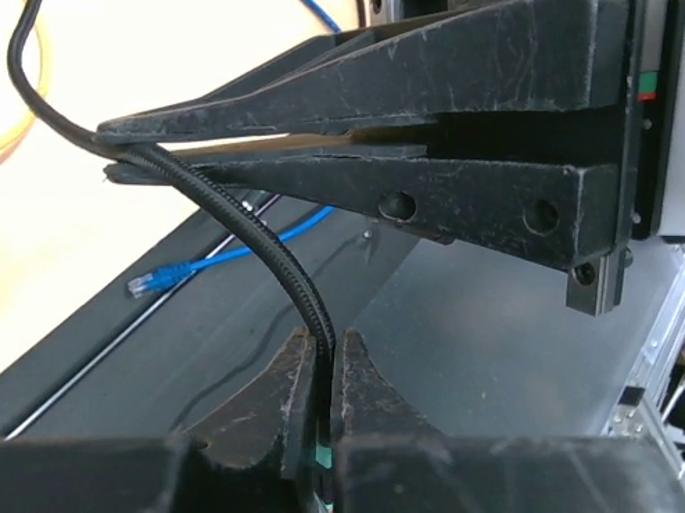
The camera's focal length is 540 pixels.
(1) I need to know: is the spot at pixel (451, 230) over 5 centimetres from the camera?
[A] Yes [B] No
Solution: [A]
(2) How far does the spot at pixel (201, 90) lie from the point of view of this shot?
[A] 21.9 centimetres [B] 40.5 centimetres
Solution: [B]
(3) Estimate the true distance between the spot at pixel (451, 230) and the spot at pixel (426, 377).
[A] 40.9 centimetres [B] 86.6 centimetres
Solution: [A]
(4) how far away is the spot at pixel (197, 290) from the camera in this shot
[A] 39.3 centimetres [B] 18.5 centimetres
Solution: [A]
